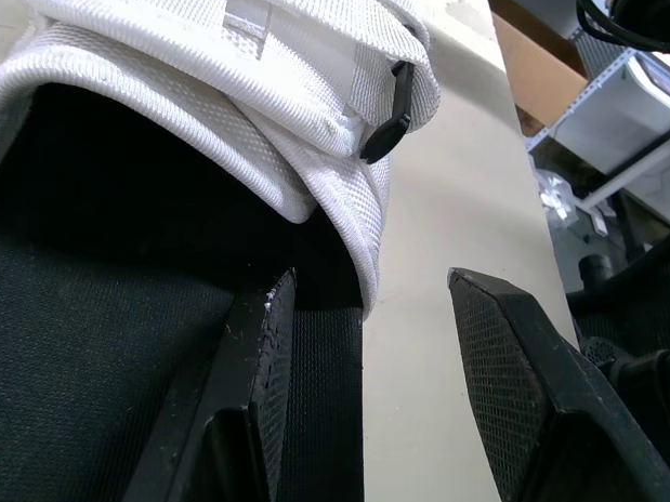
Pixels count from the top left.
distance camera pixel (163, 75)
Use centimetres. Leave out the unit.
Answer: 7.0
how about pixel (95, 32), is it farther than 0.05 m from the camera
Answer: Yep
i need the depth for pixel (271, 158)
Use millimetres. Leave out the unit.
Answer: 82
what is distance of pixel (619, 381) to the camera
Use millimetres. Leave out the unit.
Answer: 282
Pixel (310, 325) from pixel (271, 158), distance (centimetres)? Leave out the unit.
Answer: 4.1
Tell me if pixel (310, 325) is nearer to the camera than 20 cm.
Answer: Yep
